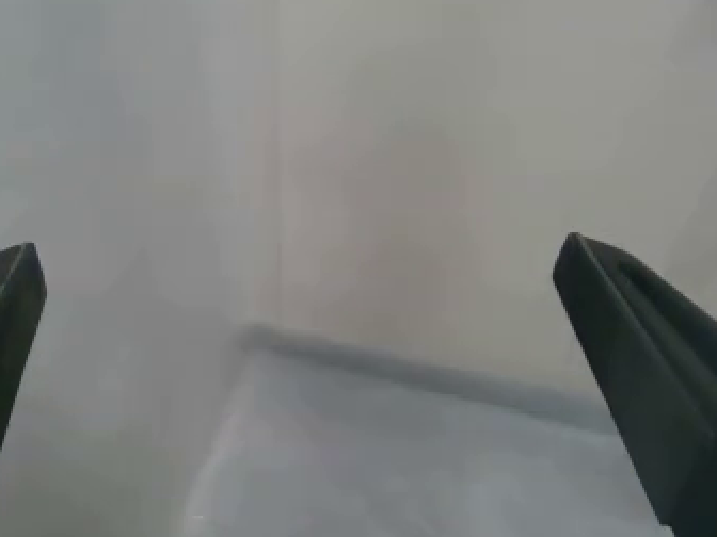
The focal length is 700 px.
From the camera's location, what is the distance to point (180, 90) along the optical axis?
55.6 cm

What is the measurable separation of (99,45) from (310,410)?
0.561 meters

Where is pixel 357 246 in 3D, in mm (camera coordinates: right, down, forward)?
(-5, -21, 691)

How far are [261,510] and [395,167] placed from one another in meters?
0.418

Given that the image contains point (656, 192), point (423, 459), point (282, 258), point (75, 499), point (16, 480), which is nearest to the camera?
point (16, 480)

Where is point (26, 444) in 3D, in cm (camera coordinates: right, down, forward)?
(-21.5, 11.4, 42.3)

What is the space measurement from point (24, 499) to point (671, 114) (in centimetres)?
54.2

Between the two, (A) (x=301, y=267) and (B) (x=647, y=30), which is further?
(A) (x=301, y=267)

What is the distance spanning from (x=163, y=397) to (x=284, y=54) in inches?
12.72

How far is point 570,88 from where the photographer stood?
56.4 centimetres

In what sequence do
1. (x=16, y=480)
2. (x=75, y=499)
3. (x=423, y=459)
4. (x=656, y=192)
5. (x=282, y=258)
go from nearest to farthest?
(x=16, y=480) < (x=75, y=499) < (x=656, y=192) < (x=282, y=258) < (x=423, y=459)

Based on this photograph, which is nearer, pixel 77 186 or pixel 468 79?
pixel 77 186

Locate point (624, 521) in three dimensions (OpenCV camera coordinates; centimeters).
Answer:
(29.0, 28.2, 81.7)

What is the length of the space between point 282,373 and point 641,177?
49.1 centimetres

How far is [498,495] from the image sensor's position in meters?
0.825

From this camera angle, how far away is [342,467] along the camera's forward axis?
827 mm

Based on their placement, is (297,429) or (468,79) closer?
(468,79)

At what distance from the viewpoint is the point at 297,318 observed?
76.6 cm

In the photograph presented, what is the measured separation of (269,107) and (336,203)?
0.110 m

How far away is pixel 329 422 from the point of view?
0.868 meters

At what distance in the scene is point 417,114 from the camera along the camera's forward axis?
59.5 cm

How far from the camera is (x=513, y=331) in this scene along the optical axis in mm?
732

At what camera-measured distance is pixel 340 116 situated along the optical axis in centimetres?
60.6
